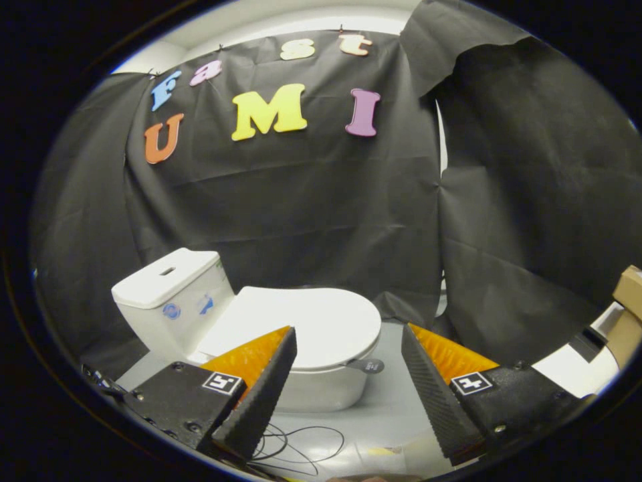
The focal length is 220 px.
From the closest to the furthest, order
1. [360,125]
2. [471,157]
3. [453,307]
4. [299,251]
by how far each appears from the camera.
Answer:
[471,157]
[453,307]
[360,125]
[299,251]

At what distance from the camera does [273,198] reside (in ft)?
3.470

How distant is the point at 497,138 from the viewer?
0.450m

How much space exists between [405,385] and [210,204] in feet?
4.350

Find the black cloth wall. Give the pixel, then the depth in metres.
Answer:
(293,214), 1.087 metres

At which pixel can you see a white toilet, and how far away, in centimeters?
(241, 329), 49.2 centimeters

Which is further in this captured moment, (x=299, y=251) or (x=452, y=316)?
(x=299, y=251)

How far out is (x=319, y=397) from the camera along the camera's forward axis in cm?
42.3

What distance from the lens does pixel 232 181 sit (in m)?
1.017

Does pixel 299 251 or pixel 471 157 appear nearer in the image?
pixel 471 157

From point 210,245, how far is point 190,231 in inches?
6.20

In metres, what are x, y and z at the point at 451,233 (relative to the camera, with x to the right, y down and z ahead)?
(0.538, -0.036, 0.782)

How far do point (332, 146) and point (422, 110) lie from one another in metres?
0.511

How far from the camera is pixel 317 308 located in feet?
1.860

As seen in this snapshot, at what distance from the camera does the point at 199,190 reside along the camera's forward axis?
40.29 inches

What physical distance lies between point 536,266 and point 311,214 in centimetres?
100.1

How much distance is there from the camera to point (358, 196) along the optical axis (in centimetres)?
106.6

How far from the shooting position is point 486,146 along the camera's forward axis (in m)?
0.519

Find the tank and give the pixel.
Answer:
[169, 294]

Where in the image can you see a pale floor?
(387, 409)

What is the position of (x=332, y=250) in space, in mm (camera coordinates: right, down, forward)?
(58, 60, 1159)
